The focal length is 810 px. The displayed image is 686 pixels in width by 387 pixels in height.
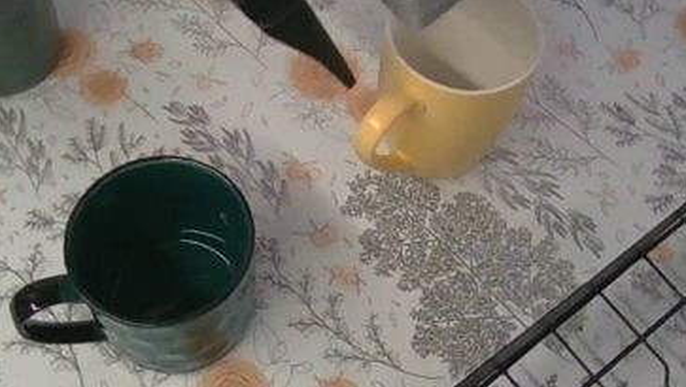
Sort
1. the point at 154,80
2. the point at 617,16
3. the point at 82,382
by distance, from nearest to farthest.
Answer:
the point at 82,382
the point at 154,80
the point at 617,16

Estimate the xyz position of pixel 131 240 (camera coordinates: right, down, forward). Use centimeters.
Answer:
(-11.5, 2.6, 43.1)

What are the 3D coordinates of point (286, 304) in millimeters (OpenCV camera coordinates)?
(-32, 62, 450)

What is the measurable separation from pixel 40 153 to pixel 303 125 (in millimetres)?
163

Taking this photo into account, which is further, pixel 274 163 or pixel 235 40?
pixel 235 40

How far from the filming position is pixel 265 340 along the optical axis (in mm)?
438

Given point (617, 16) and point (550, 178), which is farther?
point (617, 16)

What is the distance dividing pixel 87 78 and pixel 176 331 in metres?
0.230

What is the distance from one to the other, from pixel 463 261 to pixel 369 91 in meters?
0.130

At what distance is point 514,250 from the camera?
477mm

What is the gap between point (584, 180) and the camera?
0.504 m

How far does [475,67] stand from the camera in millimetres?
470

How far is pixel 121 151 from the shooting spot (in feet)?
1.614

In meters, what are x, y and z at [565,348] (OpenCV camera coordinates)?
(0.120, 0.085, 0.448)

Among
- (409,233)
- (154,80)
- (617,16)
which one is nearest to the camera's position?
(409,233)

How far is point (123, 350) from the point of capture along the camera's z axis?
1.295 ft

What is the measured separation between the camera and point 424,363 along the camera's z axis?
0.438 m

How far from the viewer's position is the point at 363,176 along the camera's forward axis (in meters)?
0.495

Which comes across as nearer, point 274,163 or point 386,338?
point 386,338

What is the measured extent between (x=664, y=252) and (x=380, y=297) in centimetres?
16.9

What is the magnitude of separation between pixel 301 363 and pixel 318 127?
154 mm

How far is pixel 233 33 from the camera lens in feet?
1.785

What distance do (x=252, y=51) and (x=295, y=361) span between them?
0.703 ft
